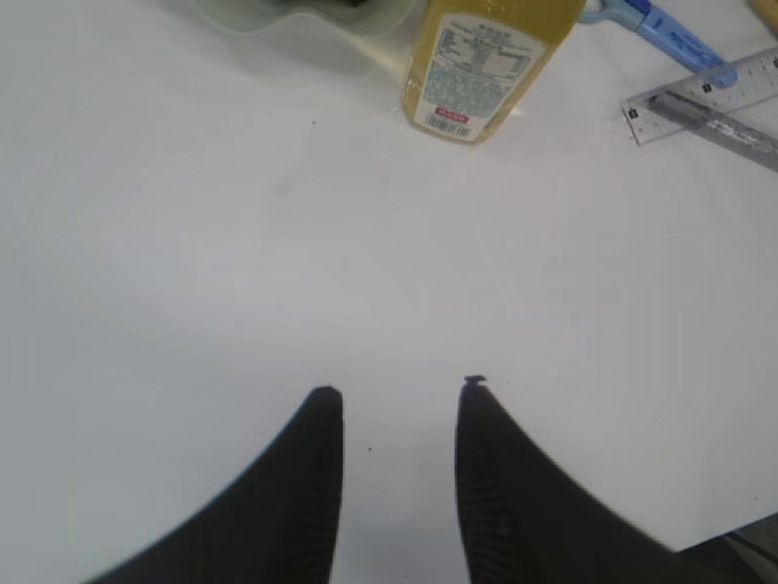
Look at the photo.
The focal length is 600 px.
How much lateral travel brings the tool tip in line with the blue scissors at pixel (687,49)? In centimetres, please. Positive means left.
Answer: -17.6
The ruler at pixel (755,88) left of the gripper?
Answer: No.
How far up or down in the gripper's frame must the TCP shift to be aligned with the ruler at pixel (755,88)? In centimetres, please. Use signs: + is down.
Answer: -4.5
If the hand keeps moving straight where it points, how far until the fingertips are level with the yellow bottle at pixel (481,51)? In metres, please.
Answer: 0.161
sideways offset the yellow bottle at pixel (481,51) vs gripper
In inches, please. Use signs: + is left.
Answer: -1.4
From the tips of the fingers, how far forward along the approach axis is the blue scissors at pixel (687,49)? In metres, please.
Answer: 0.289
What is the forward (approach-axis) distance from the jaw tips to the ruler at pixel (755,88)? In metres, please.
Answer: 0.289
